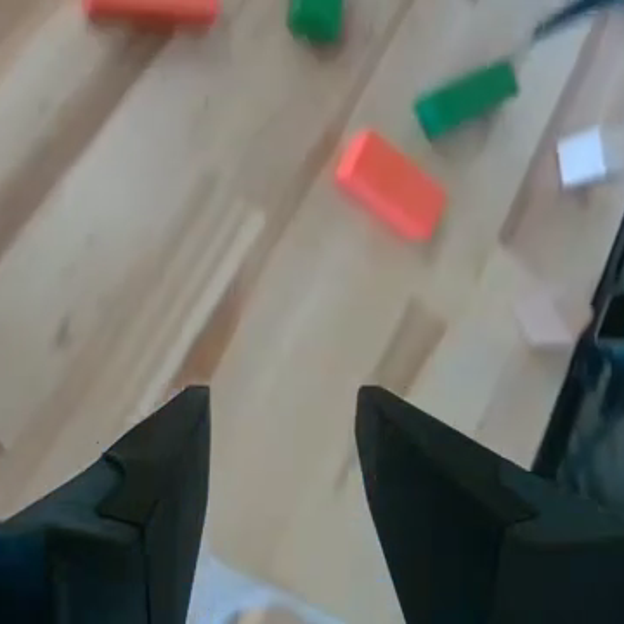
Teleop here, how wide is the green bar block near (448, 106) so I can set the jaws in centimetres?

2.4

